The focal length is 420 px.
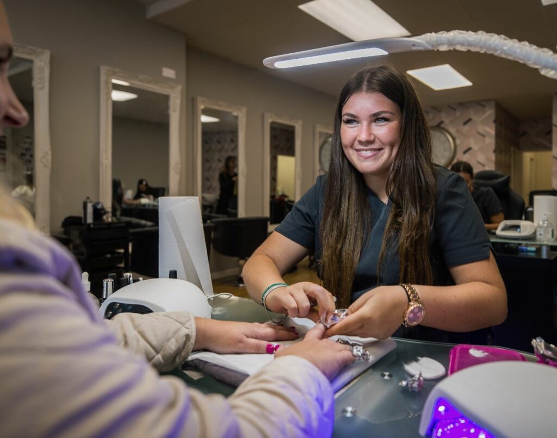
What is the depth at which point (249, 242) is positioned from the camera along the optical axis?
5.37 meters

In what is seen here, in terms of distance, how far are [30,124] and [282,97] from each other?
165 inches

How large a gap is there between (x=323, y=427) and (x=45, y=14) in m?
4.28

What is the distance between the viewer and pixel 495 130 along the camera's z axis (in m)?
8.43

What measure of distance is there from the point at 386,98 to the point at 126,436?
1.28 metres

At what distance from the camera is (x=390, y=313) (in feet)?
3.00

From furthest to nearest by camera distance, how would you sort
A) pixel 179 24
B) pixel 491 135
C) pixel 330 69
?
pixel 491 135 → pixel 330 69 → pixel 179 24

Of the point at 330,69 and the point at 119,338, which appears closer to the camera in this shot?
the point at 119,338

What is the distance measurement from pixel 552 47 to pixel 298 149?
3.76 m

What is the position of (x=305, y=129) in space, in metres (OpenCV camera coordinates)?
(0.49, -1.59, 7.49)

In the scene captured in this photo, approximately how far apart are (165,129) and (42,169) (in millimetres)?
1452

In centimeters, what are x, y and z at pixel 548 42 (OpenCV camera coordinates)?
(324, -212, 506)

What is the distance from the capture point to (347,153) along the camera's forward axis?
4.84 ft

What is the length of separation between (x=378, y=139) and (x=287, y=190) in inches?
222

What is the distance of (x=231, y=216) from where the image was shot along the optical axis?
19.5ft

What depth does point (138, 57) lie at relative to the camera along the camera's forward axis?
4.41 metres

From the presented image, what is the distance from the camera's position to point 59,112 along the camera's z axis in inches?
150

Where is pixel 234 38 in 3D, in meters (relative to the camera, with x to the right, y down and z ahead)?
(-0.53, -2.15, 5.04)

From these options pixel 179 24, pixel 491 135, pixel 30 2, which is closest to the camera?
pixel 30 2

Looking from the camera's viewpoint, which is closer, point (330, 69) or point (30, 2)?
point (30, 2)

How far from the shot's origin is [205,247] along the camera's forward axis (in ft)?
4.54

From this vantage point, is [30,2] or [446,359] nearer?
[446,359]

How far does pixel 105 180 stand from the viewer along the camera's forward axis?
4137 mm
